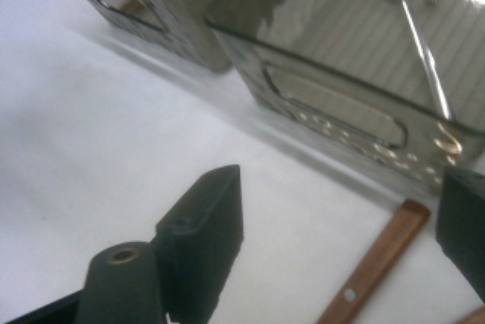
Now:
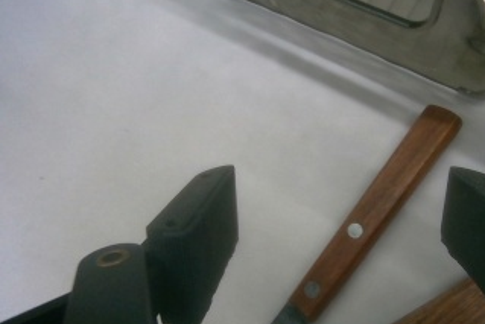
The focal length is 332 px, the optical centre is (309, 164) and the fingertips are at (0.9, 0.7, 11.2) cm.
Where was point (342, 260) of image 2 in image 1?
[340, 318]
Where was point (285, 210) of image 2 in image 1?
[297, 276]
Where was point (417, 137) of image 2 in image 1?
[397, 224]
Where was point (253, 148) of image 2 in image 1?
[273, 225]
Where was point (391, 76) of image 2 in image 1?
[380, 174]
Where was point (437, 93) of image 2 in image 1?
[413, 188]
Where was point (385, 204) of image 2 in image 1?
[372, 275]
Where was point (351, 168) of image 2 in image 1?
[348, 244]
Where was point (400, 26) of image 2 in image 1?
[383, 146]
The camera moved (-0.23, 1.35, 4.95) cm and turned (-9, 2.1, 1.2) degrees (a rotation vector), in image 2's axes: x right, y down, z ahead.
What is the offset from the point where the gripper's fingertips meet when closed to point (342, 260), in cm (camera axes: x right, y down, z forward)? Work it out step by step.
Same point in image 1: (340, 318)
Lens distortion: small, but the shift is too small to rely on once the turn is undone
Depth ≈ 12.4 cm
Right of the camera = (x − centre x) × depth / focal length = (342 − 309) × 12.4 / 332 = 1.2 cm
Down from the camera = (y − centre y) × depth / focal length = (260 − 164) × 12.4 / 332 = 3.6 cm
From the fingertips = (right, down, depth) − fingertips = (1.2, 3.6, 12.4) − (0.9, 0.7, 11.2) = (0.3, 2.9, 1.2) cm
Would the fingertips close on that exact spot? no
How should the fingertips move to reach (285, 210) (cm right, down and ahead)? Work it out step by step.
Same point in image 1: (297, 276)
Lens distortion: small
Corrected for the turn = (297, 276) rotated by (9, -2.1, -1.2) degrees = (287, 221)
Disparity in y = 221 − 210 = 11 px
Pixels from centre = 221 − 164 = 57 px
Depth = (focal length × move down − pixels from centre × move ahead) / disparity = (332 × 1.35 − 57 × 4.95) / 11 = (448.2 − 282.15) / 11 = 166.05 / 11 = 15.1 cm
Right of the camera = (x − centre x) × depth / focal length = (285 − 309) × 15.1 / 332 = -1.1 cm
Down from the camera = (y − centre y) × depth / focal length = (210 − 164) × 15.1 / 332 = 2.1 cm
From the fingertips = (right, down, depth) − fingertips = (-1.1, 2.1, 15.1) − (0.9, 0.7, 11.2) = (-2.0, 1.4, 3.9) cm
Would the fingertips close on that exact spot? no
